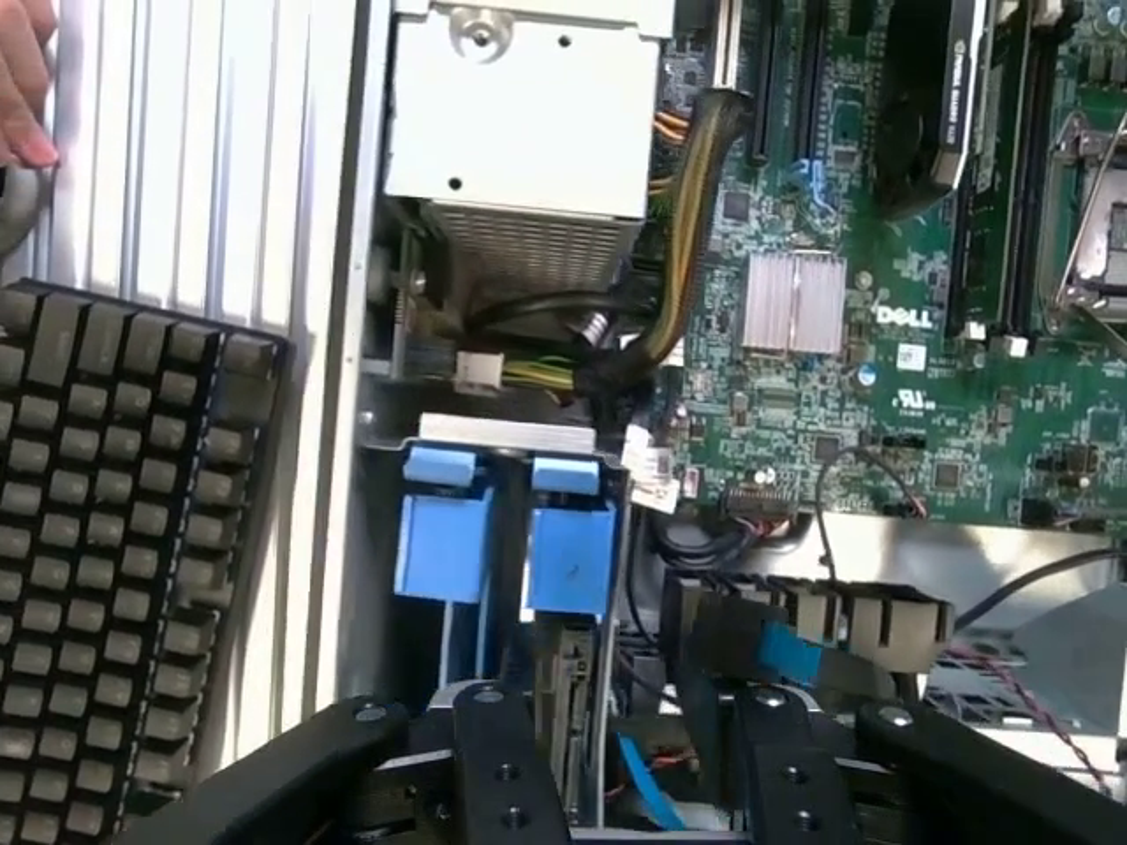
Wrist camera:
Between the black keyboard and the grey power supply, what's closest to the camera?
The grey power supply
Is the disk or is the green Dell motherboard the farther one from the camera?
The green Dell motherboard
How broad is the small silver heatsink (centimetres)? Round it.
Approximately 4 centimetres
